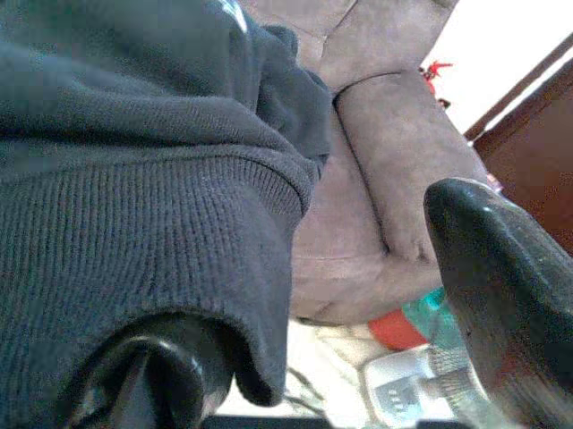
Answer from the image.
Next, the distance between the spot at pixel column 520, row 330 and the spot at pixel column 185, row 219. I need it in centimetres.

~5.9 centimetres

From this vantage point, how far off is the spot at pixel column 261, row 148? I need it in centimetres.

~8.4 centimetres

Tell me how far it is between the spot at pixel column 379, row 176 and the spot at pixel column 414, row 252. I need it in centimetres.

~18.3 centimetres

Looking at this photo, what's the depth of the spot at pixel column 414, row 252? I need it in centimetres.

~70.3 centimetres

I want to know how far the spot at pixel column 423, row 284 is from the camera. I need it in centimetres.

~83.4 centimetres

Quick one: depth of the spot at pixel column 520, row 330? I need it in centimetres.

~6.1 centimetres

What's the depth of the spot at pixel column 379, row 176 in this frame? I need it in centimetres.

~78.6 centimetres

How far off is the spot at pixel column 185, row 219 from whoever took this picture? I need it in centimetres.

~6.0 centimetres

